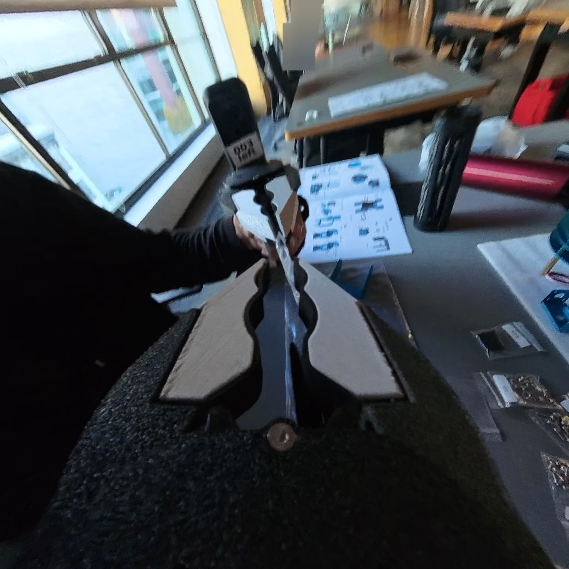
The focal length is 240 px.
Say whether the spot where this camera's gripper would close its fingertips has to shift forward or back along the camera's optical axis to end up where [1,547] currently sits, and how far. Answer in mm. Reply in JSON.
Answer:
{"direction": "forward", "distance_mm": 110}

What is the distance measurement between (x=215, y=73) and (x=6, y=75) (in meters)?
3.38

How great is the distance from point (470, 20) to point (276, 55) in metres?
2.00

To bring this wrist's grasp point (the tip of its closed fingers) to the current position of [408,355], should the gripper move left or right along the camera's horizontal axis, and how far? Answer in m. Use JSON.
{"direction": "right", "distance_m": 0.039}

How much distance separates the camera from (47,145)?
61.20 inches

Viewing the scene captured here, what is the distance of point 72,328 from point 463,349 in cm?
49.4

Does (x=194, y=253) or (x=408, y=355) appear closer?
(x=408, y=355)

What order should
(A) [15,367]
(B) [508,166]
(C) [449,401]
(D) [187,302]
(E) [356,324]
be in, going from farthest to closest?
(D) [187,302] → (B) [508,166] → (A) [15,367] → (E) [356,324] → (C) [449,401]

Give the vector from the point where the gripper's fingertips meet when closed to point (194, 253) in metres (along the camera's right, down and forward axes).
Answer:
(-0.166, -0.042, 0.291)

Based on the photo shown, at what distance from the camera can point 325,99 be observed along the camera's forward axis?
1211 mm

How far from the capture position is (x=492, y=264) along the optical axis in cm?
36.1

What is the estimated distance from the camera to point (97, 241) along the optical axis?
35.7cm

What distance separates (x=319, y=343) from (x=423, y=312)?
0.32 meters

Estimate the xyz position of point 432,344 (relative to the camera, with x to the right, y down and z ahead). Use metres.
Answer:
(0.190, 0.077, 0.306)

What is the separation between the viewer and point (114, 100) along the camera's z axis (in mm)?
2047

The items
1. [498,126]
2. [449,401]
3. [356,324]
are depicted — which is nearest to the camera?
[449,401]

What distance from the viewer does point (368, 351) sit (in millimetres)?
76

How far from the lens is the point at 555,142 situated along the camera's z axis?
0.52 m

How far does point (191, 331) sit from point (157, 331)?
415 millimetres

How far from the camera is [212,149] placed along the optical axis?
299.7 cm

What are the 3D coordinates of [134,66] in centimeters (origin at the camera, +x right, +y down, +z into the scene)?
(-144.1, -208.9, 228.7)

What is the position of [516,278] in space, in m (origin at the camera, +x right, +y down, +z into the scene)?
(0.326, -0.009, 0.336)

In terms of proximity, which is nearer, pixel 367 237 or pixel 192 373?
pixel 192 373

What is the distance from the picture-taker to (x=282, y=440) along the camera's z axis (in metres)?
0.05

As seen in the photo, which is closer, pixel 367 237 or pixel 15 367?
pixel 15 367

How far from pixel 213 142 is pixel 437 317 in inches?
137.46

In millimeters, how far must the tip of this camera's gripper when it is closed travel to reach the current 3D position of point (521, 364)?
311
